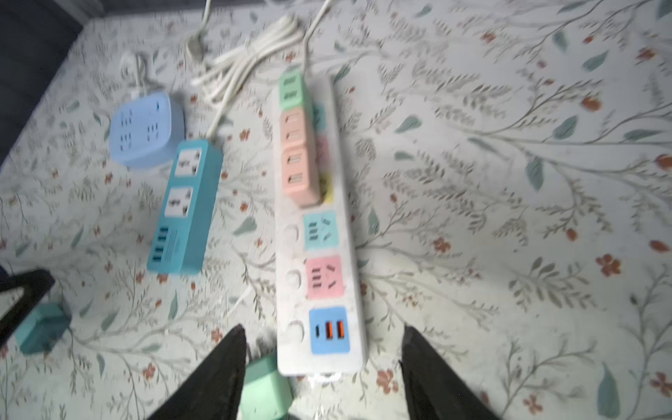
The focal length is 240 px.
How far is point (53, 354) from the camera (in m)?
0.30
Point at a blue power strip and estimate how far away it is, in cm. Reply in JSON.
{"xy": [183, 228], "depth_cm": 27.2}
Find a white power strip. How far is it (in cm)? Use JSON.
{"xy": [320, 318], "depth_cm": 21.0}
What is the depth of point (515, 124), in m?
0.25
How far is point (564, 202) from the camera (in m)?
0.22
